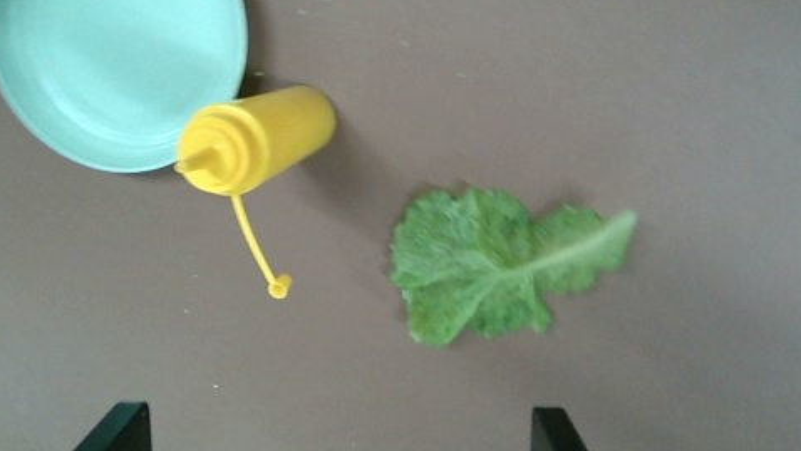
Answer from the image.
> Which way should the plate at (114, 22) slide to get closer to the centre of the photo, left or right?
right
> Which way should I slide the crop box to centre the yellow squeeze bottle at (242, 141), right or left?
left
